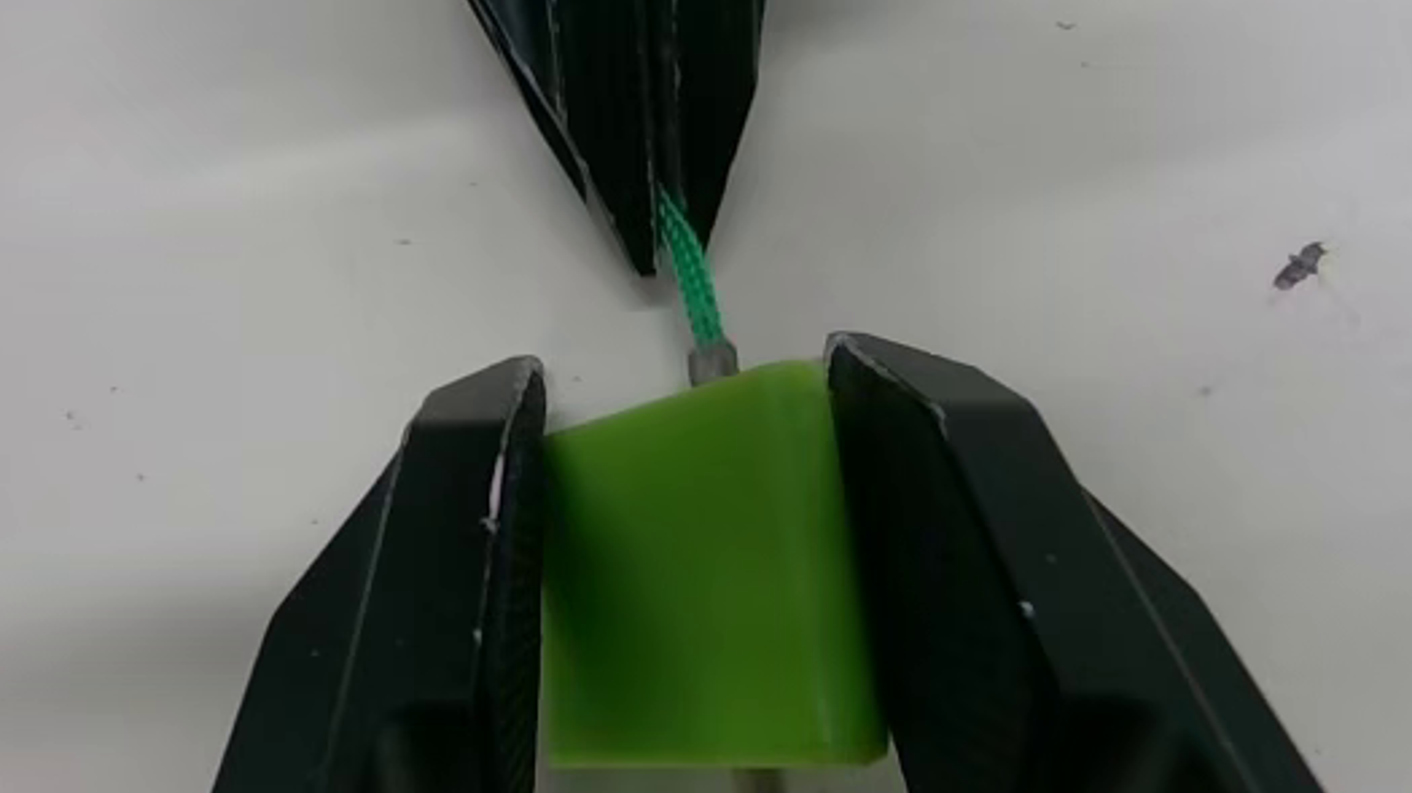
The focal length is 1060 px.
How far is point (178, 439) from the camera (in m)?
0.104
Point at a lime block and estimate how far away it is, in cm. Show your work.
Position in the image: (706, 552)
Edge pixels: (685, 396), (720, 763)
Span in pixels = sqrt((720 - 685)^2 + (763 - 396)^2) = 369 px
Actual span: about 2.8 cm
Distance from the camera = focal length * actual span / span in pixels = 1060 * 2.8 / 369 = 8.0 cm
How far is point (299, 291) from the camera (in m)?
0.109
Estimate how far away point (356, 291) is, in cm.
10.9
